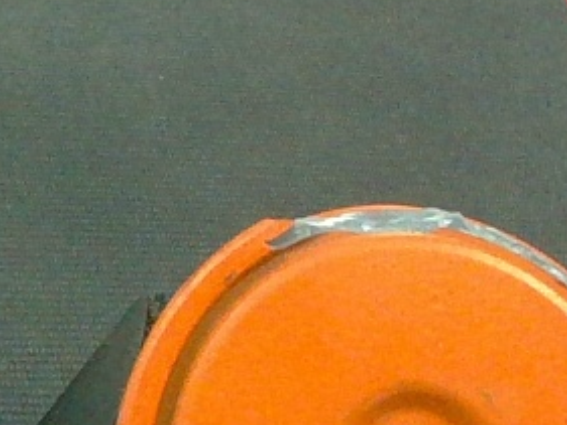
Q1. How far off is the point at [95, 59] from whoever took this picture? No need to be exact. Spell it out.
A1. three hundred three millimetres

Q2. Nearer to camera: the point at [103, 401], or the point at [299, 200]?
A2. the point at [103, 401]

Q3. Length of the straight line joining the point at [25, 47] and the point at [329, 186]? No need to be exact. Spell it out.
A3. one hundred twenty-nine millimetres

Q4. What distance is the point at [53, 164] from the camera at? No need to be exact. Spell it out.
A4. two hundred seventy-four millimetres

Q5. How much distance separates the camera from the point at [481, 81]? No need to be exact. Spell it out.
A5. three hundred fifteen millimetres

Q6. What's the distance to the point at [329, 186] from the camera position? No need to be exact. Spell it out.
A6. two hundred eighty millimetres

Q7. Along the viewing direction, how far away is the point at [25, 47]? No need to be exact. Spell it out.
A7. three hundred four millimetres

